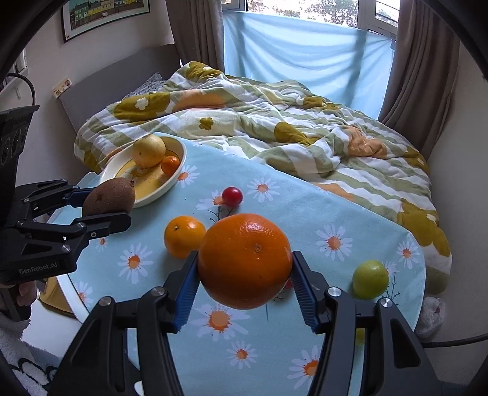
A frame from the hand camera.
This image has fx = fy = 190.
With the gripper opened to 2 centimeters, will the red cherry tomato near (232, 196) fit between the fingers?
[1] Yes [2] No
2
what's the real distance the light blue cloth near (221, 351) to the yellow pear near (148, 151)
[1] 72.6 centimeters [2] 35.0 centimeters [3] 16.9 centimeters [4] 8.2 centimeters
2
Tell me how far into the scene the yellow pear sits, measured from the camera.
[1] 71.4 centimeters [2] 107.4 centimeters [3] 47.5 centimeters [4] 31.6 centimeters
4
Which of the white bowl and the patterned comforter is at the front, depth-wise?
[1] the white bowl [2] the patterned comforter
1
